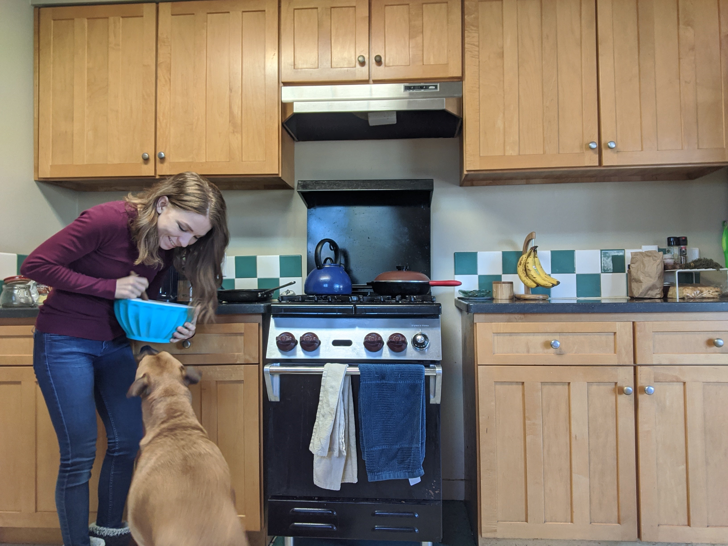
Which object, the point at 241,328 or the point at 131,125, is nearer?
the point at 241,328

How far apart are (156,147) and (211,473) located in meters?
1.49

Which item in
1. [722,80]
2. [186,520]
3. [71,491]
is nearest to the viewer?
[186,520]

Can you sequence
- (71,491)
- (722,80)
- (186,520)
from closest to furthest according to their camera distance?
(186,520), (71,491), (722,80)

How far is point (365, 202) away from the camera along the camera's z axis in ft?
7.75

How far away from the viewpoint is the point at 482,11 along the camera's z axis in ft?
6.66

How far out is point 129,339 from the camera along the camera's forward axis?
1.67 metres

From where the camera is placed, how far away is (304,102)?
201 cm

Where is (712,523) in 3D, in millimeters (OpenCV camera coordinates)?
(1222, 877, 1669)

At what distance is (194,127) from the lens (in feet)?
6.91

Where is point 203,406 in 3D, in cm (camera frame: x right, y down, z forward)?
(-60, 50, 177)

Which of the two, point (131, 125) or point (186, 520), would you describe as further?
point (131, 125)

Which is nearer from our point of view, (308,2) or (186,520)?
(186,520)

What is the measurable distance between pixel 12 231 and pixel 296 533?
1.77 meters

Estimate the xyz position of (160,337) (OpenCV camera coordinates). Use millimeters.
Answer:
(-657, 208, 1535)

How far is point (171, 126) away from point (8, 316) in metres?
0.99

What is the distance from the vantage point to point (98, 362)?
1.56 meters

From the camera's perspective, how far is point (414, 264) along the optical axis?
235 centimetres

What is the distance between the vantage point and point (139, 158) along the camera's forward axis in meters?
2.12

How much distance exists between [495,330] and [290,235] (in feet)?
3.82

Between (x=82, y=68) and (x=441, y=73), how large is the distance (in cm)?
160

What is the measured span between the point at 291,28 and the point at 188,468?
180 cm

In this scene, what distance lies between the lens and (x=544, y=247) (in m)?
2.34
